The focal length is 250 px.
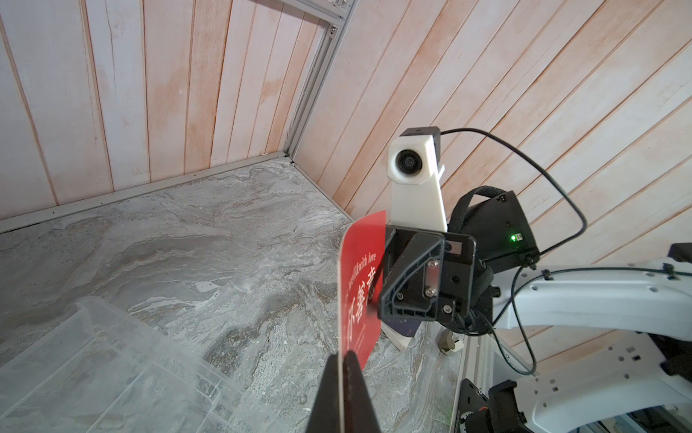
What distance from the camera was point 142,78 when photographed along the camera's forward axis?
0.396 metres

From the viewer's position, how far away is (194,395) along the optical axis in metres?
0.324

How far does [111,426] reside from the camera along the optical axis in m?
0.275

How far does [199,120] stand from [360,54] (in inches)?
15.92

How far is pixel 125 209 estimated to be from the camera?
43.5 cm

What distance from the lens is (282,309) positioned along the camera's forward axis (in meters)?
0.457

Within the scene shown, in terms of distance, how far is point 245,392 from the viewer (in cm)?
35.3

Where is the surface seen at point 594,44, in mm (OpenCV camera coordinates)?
(443, -287, 461)

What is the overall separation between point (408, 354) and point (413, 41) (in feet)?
2.100

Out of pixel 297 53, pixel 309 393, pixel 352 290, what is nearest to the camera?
pixel 352 290

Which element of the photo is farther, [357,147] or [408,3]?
[357,147]

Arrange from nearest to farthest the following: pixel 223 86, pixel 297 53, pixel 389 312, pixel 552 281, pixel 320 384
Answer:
pixel 320 384, pixel 389 312, pixel 552 281, pixel 223 86, pixel 297 53

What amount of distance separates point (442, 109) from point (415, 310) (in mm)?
539

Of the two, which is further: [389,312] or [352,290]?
[389,312]

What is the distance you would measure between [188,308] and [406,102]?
0.604 m

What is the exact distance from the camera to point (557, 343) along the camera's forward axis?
2.147 ft

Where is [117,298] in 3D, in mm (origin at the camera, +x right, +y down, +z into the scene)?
(-323, 108, 351)

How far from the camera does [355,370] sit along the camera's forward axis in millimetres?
82

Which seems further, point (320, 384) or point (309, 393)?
point (309, 393)

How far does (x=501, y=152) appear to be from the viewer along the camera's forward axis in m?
0.576

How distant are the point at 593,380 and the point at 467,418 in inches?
8.77

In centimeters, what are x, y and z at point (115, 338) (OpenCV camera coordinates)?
(-30.0, 14.8, 32.2)

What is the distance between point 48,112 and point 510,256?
0.588 meters
